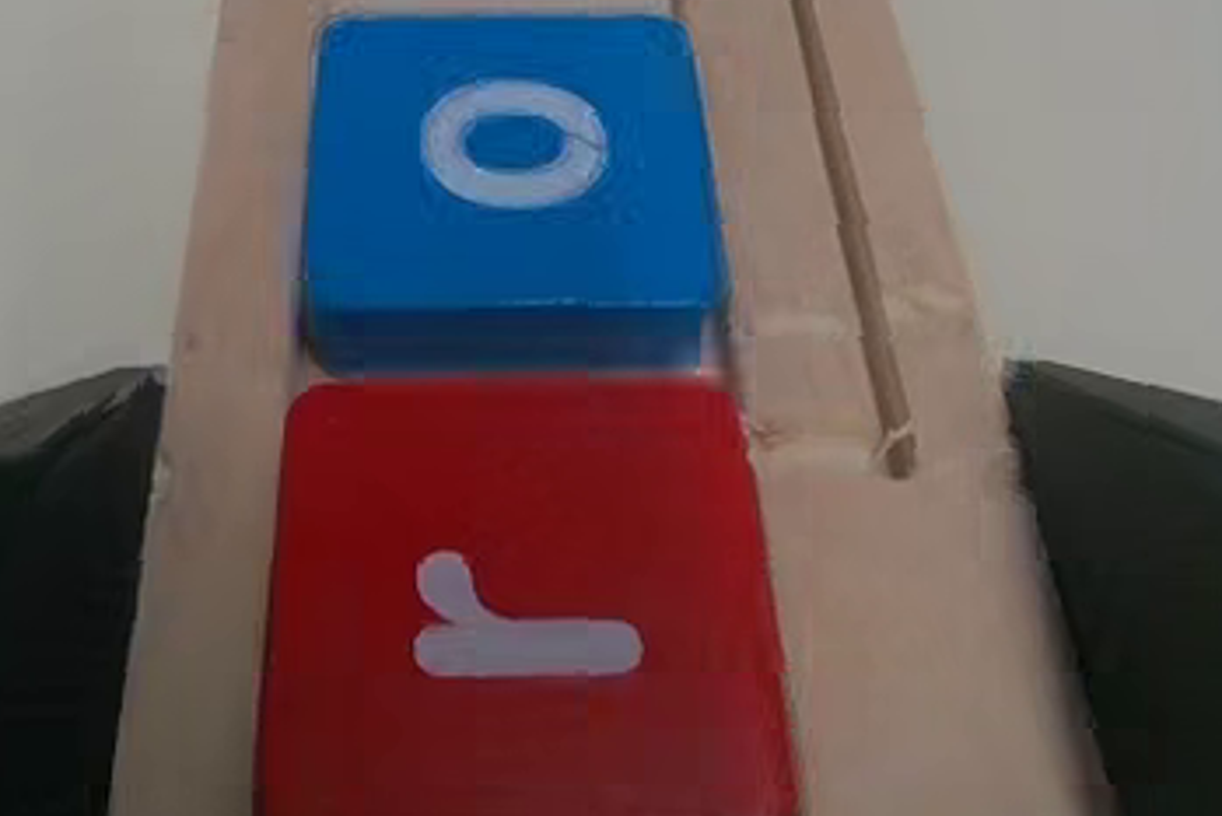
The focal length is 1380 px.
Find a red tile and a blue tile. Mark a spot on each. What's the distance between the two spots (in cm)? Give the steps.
Red tile: pixel (596, 719), depth ~ 8.1 cm
Blue tile: pixel (512, 201), depth ~ 10.5 cm
Offset in the image plane ~ 3.2 cm
Depth offset = 10.5 - 8.1 = 2.4 cm
Straight-line distance = sqrt(offset in the image plane**2 + depth offset**2) = sqrt(3.2**2 + 2.4**2) = 4.0 cm
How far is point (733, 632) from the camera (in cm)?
8.4
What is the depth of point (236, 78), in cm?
12.5
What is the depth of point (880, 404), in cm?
10.0
